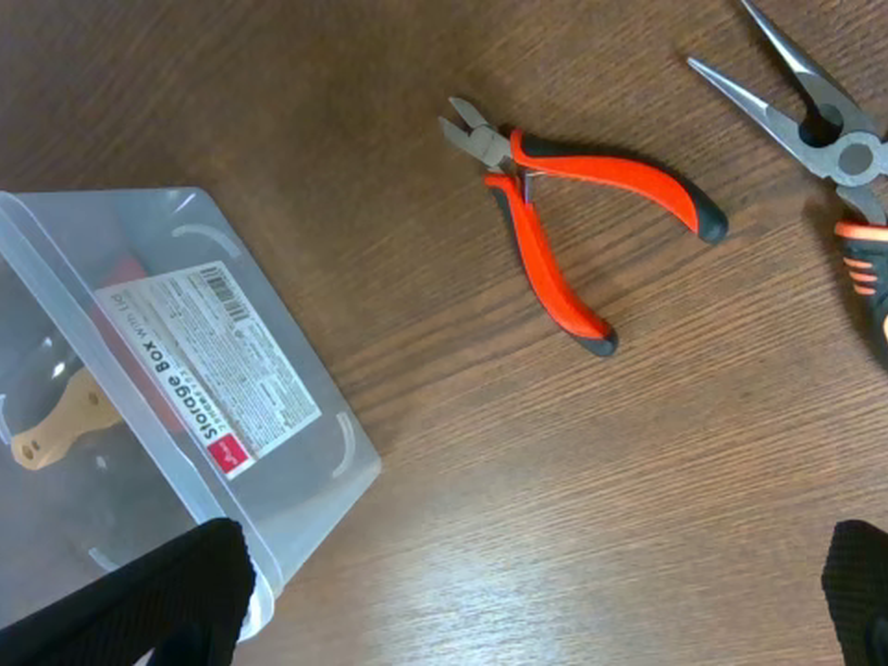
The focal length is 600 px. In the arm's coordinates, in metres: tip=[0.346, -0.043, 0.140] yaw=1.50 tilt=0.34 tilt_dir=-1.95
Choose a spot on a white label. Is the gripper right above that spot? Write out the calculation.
White label: at (184, 317)
Spot straight below the gripper: (663, 301)
Gap right in the image: about -0.179 m
Gap up in the image: about -0.008 m
Image right, in the arm's axes = (cos(yaw), sin(yaw)) = (cos(1.50), sin(1.50)) = (0.071, 0.997)
Image up, in the arm's axes = (-sin(yaw), cos(yaw)) = (-0.997, 0.071)
Move = gap right * image right + gap up * image up = -0.179 * (0.071, 0.997) + (-0.008) * (-0.997, 0.071) = (-0.005, -0.179) m
Target = tip + move = (0.346, -0.043) + (-0.005, -0.179) = (0.341, -0.222) m
Length of the move = sqrt((-0.005)^2 + (-0.179)^2) = 0.179 m
Lined up (within 0.02 m)? 0.179 >= 0.02, so no
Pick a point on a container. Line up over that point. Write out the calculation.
Container: at (152, 417)
Spot straight below the gripper: (663, 301)
Gap right in the image: about -0.159 m
Gap up in the image: about -0.031 m
Image right, in the arm's axes = (cos(yaw), sin(yaw)) = (cos(1.50), sin(1.50)) = (0.071, 0.997)
Image up, in the arm's axes = (-sin(yaw), cos(yaw)) = (-0.997, 0.071)
Move = gap right * image right + gap up * image up = -0.159 * (0.071, 0.997) + (-0.031) * (-0.997, 0.071) = (0.020, -0.161) m
Target = tip + move = (0.346, -0.043) + (0.020, -0.161) = (0.366, -0.204) m
Length of the move = sqrt(0.020^2 + (-0.161)^2) = 0.162 m
Lined up already (within 0.02 m)? 0.162 >= 0.02, so no
